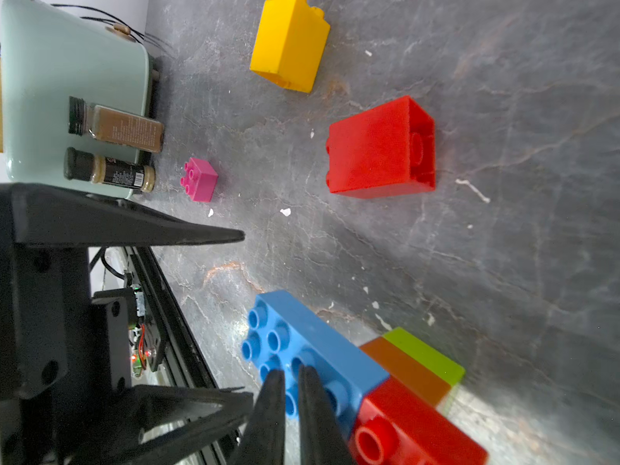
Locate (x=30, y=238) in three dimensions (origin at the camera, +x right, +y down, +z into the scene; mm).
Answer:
(-96, 2, 82)

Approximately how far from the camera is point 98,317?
0.127 meters

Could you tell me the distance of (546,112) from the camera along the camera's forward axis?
0.335 feet

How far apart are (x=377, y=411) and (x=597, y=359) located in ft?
0.252

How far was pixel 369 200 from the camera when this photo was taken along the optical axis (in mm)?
149

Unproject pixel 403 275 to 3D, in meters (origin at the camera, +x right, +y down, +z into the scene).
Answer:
(0.047, 0.020, 0.136)

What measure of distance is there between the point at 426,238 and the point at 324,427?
92 mm

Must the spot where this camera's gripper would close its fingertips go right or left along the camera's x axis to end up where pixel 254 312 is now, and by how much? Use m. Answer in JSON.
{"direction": "left", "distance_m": 0.021}

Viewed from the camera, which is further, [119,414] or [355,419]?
[119,414]

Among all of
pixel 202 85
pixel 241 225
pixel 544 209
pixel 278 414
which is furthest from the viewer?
pixel 202 85

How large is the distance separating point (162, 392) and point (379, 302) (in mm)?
129

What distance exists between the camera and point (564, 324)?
99 mm

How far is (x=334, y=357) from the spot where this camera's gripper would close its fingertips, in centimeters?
1.7

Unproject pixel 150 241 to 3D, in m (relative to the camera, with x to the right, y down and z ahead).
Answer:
(-0.065, 0.003, 0.101)

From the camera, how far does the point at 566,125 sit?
9.9 centimetres

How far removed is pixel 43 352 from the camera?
0.088 m

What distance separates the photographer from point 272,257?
0.667 ft

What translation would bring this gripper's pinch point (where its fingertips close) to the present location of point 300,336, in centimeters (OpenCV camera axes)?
(0.2, -1.2, 0.9)

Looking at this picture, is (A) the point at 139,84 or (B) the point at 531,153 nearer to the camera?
(B) the point at 531,153

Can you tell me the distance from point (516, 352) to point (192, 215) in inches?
11.77

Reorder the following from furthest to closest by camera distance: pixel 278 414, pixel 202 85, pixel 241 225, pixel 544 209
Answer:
pixel 202 85
pixel 241 225
pixel 544 209
pixel 278 414

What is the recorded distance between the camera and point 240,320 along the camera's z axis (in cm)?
23.2

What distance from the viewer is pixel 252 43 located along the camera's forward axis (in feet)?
0.733

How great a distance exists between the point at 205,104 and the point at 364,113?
0.758ft

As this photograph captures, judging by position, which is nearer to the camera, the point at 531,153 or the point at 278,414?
the point at 278,414

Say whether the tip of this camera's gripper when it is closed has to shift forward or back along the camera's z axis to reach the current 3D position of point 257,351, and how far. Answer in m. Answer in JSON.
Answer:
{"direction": "forward", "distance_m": 0.025}

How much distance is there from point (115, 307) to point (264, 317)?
88 millimetres
